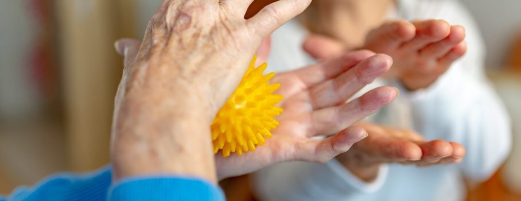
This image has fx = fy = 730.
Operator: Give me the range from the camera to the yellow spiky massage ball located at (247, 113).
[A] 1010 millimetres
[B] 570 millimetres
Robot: B
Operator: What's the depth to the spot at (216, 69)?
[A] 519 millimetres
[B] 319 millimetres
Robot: A
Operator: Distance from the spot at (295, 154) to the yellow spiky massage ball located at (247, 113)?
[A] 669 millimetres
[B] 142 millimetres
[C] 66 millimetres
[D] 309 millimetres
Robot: C
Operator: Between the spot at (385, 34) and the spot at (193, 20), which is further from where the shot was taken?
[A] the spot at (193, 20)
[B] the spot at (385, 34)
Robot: B
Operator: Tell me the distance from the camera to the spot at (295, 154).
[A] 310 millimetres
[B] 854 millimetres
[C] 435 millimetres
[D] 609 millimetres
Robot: D
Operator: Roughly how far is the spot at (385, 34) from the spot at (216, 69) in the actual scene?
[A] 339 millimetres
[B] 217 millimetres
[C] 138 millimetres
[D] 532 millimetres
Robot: B
